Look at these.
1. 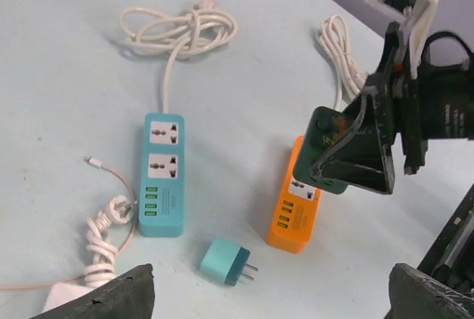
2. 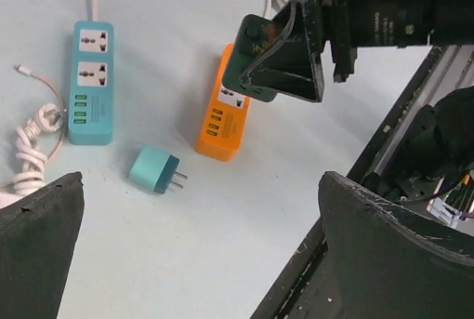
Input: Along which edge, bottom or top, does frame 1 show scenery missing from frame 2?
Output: Top.
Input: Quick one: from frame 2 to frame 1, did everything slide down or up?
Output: Down.
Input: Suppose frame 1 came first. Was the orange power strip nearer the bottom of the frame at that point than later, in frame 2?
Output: Yes.
